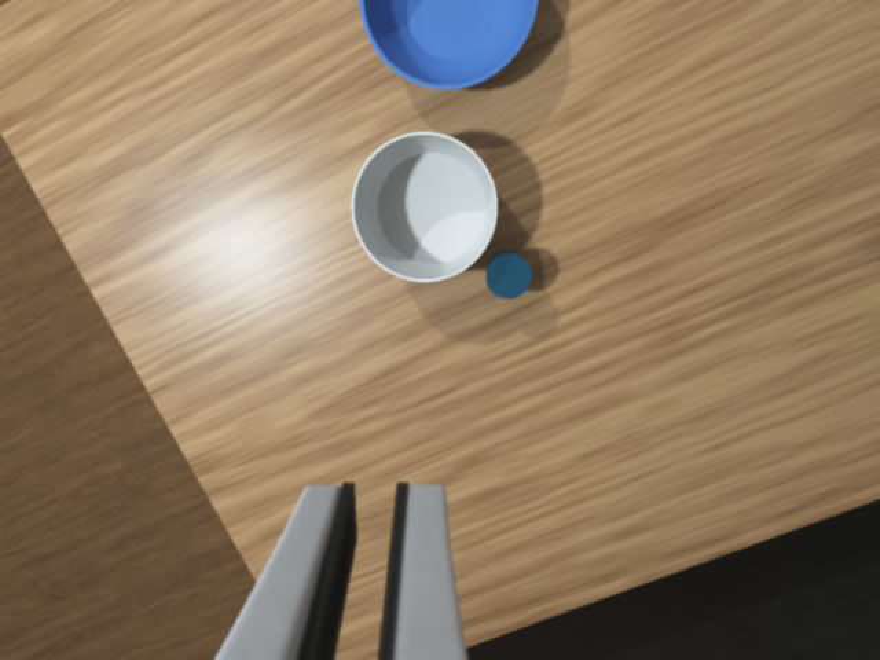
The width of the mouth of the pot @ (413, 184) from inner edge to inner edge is 9.9 centimetres.
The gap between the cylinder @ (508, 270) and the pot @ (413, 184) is 1.0 centimetres.
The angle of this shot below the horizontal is 78 deg.
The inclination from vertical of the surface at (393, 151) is 6 deg.
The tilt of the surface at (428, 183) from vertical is 90 deg.
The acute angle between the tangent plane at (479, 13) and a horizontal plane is 1 deg.
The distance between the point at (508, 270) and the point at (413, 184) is 10.3 centimetres.
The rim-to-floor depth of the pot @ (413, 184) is 5.6 centimetres.
